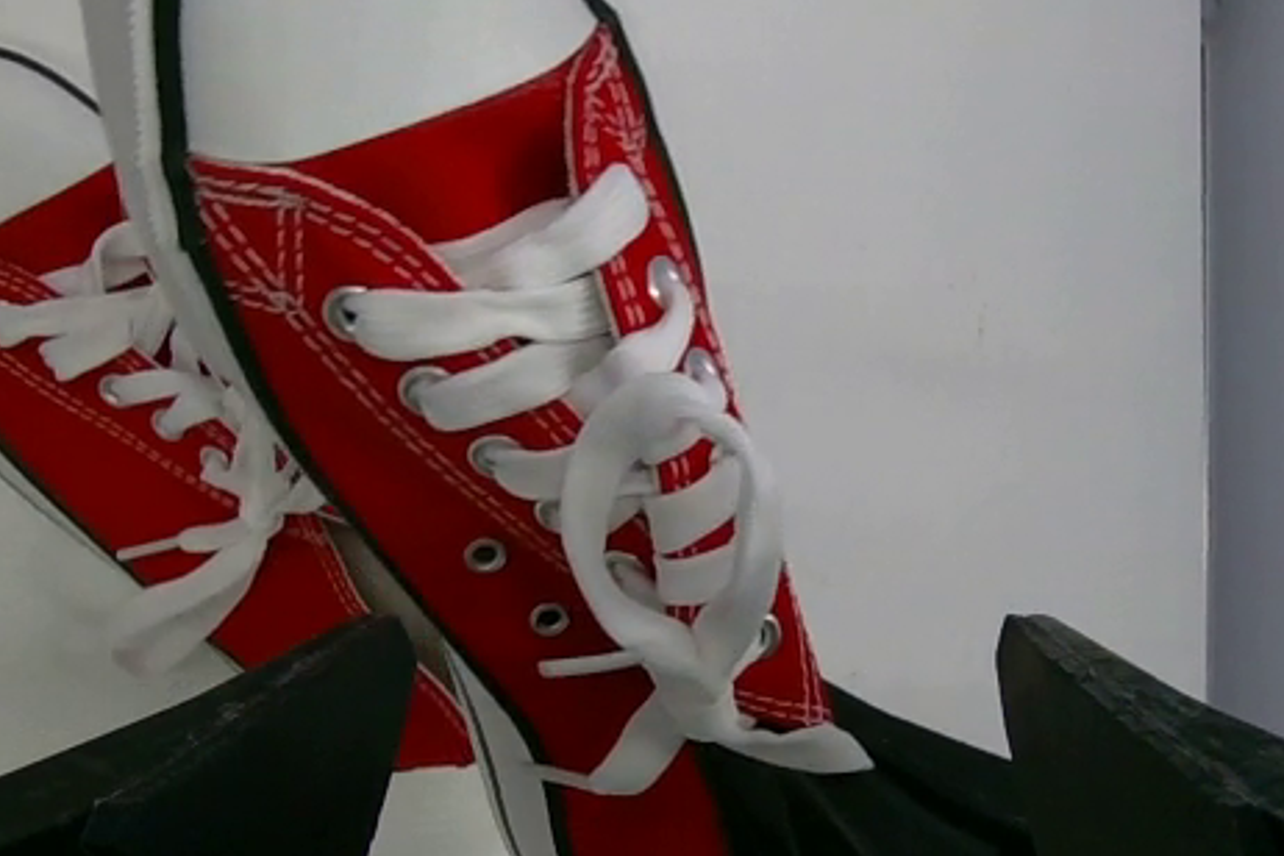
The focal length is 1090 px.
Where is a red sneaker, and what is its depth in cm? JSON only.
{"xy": [396, 170], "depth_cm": 15.3}
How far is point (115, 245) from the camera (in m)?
0.294
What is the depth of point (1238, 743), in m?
0.097
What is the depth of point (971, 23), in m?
0.571
